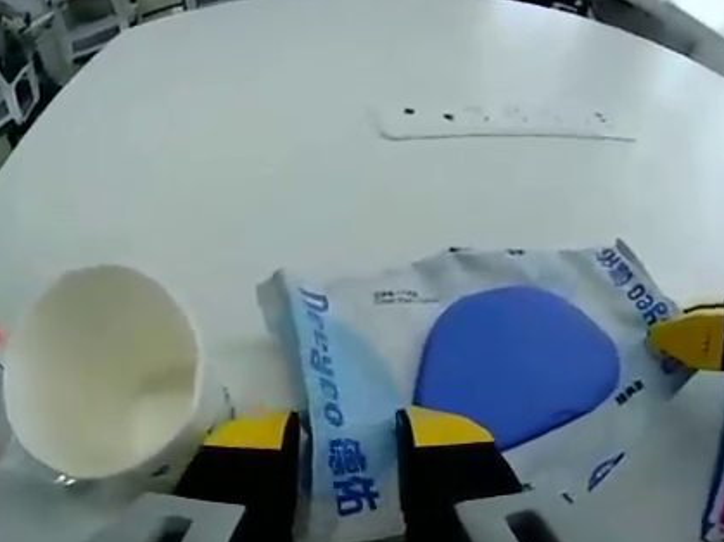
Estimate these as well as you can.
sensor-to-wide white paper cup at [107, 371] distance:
11.3 cm
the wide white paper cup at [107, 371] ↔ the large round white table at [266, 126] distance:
22.9 cm
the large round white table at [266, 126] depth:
27.7 cm
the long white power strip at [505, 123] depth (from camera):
29.0 cm
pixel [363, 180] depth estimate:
23.9 cm
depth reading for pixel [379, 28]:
43.3 cm
